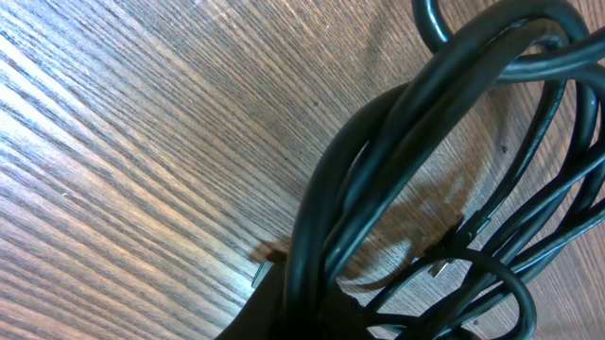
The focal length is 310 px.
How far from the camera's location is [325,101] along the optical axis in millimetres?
112

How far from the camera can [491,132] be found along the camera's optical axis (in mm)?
138

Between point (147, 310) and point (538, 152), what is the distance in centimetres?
19.9

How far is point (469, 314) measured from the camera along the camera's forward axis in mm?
161

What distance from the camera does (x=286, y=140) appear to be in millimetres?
115

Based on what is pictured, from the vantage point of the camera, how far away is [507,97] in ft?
0.432

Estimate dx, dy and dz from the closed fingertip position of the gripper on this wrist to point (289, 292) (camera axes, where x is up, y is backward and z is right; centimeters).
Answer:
(0.7, 2.7, -0.2)

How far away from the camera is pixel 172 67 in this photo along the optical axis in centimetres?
9.6

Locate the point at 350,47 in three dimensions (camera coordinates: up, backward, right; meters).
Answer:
(0.043, -0.106, 0.016)

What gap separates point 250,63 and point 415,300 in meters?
0.158

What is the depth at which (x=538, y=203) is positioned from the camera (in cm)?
13.7

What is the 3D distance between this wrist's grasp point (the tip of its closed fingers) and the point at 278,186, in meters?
0.040

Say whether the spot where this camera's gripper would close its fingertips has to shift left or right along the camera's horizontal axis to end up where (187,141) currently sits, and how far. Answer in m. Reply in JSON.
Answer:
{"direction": "left", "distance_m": 0.039}

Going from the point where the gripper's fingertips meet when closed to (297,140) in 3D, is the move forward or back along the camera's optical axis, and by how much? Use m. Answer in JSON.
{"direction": "forward", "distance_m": 0.021}

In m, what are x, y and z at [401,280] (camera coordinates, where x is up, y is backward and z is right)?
(-0.057, -0.161, 0.052)

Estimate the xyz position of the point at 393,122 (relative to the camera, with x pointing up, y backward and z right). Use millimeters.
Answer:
(11, -69, 20)

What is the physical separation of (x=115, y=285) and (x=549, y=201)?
19.1cm

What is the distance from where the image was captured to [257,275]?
0.140 meters

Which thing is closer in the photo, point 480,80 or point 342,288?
point 480,80

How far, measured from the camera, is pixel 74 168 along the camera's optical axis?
0.102 meters

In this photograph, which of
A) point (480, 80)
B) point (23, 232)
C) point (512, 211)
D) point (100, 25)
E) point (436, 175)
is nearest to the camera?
point (480, 80)

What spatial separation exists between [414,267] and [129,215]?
13.6 centimetres

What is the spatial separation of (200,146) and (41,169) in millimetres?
51

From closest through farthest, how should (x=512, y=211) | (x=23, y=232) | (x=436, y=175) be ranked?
(x=23, y=232)
(x=436, y=175)
(x=512, y=211)

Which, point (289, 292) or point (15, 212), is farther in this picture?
point (15, 212)

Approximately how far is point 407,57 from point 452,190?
70mm

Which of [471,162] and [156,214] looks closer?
[156,214]
